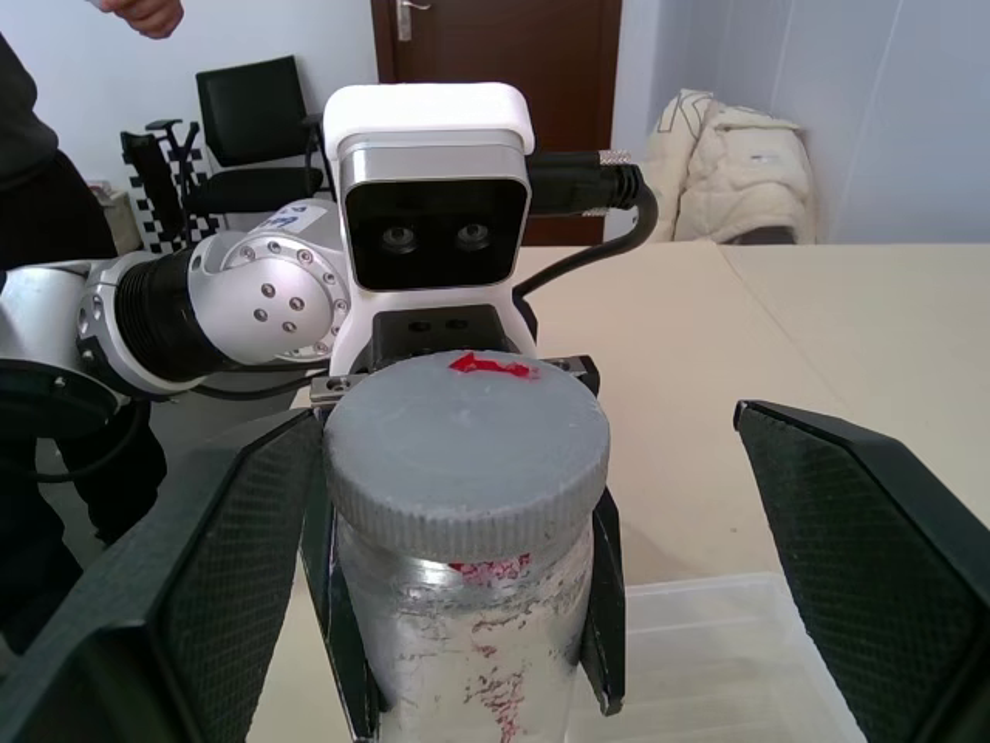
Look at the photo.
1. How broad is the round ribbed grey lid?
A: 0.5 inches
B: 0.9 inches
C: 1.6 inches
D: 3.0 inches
C
